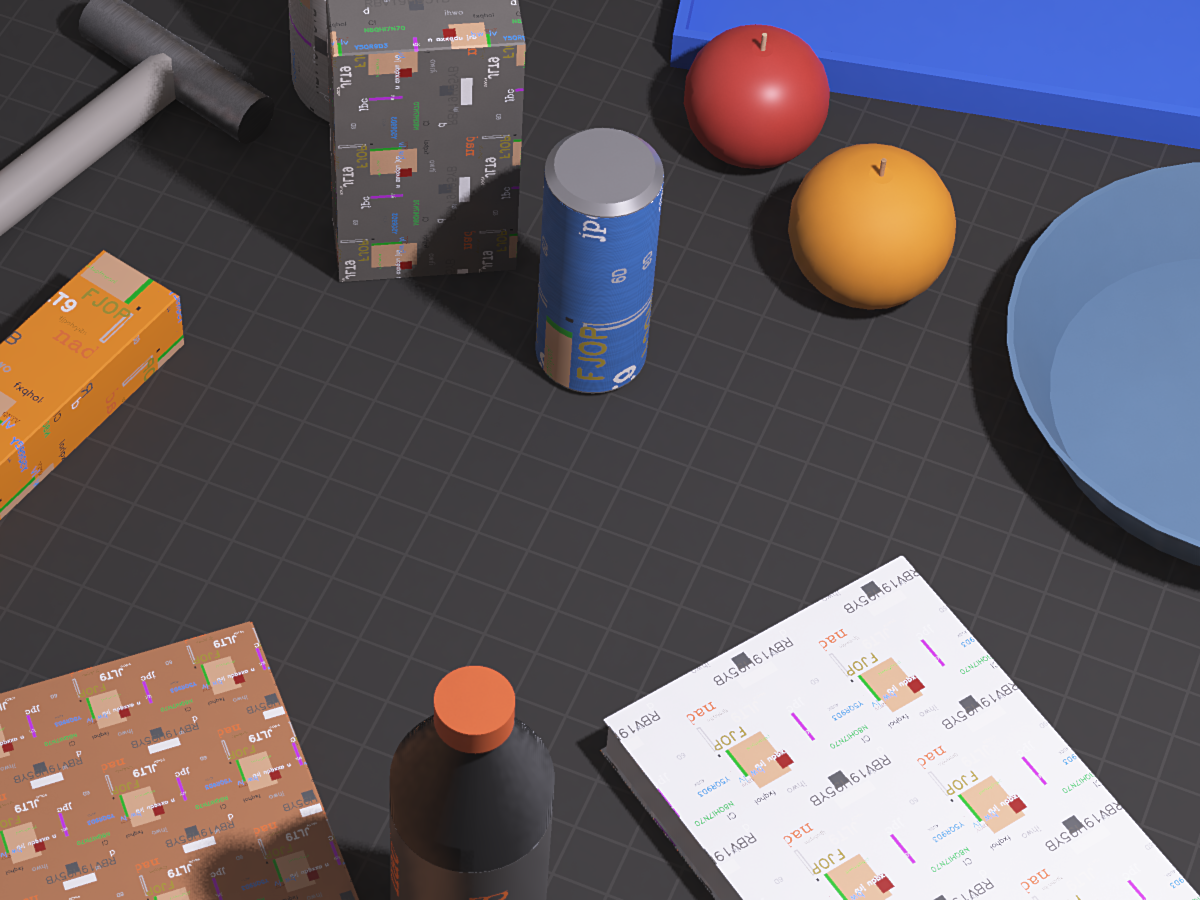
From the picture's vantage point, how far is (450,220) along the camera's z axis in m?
1.460

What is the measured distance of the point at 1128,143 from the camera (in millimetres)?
1567

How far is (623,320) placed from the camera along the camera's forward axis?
140.9 centimetres

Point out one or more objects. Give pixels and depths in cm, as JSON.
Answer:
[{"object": "box", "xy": [425, 135], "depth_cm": 141.0}, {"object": "can", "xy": [597, 258], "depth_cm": 136.9}]

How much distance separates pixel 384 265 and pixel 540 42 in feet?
0.590

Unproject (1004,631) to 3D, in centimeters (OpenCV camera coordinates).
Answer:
(18.2, 8.2, 138.2)

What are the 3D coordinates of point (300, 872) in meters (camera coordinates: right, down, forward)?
(-0.123, 0.174, 1.262)

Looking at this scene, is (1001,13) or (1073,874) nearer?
(1073,874)

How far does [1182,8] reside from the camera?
5.326 feet

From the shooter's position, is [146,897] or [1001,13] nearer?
[146,897]

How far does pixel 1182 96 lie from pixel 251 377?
507 millimetres

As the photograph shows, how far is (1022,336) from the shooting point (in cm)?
144.0

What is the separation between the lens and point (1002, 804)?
1.298 metres

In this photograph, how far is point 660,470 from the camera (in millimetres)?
1427

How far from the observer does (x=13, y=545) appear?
54.49 inches

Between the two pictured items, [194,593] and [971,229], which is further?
[971,229]

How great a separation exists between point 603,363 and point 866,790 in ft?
0.827

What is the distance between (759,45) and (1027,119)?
15.9cm
